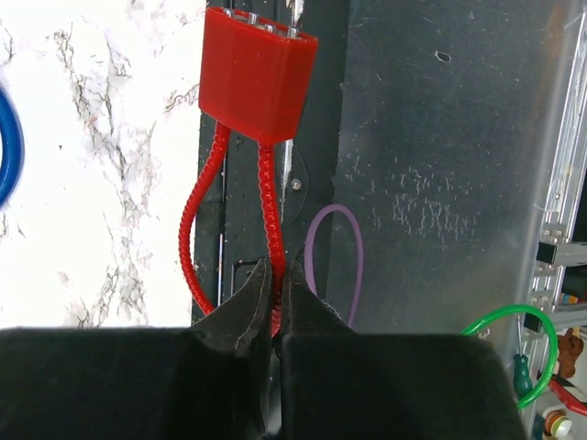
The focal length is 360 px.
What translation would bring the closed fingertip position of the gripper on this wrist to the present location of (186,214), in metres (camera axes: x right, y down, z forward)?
(-0.040, -0.023, 0.003)

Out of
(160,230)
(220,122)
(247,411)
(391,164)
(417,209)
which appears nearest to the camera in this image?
(247,411)

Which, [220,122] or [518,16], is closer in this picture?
[220,122]

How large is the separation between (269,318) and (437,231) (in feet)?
1.43

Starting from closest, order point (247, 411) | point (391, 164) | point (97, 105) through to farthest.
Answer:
point (247, 411), point (97, 105), point (391, 164)

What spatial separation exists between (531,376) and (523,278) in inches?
7.22

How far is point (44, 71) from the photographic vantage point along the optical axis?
11.35 inches

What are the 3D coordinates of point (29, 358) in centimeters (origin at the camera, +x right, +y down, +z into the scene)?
(-2.4, 1.2, 3.2)

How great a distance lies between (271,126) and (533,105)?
0.55 m

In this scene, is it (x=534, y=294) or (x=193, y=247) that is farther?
(x=534, y=294)

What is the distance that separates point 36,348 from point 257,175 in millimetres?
347

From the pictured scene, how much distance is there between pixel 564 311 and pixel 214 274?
1.943 feet

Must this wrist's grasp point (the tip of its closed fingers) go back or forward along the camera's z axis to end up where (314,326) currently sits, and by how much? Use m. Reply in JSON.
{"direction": "back", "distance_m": 0.068}

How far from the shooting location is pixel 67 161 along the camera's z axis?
30.6 cm

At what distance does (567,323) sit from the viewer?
0.60 m

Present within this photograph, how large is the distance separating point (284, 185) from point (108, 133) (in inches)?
6.81

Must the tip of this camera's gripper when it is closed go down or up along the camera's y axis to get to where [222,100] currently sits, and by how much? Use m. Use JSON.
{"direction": "up", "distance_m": 0.056}

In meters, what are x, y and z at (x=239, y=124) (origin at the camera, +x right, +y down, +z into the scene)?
(-0.017, -0.030, 0.108)

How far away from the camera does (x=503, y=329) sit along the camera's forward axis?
0.57 m

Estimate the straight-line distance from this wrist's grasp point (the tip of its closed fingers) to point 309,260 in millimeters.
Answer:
263

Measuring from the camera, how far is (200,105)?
115 millimetres

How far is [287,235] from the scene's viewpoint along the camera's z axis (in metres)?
0.40

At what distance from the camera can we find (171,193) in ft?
1.13

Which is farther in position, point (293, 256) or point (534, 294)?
point (534, 294)

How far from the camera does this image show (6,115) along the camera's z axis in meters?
0.28

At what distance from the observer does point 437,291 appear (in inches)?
19.75

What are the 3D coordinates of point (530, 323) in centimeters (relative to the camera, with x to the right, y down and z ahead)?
(38.6, 16.2, 58.4)
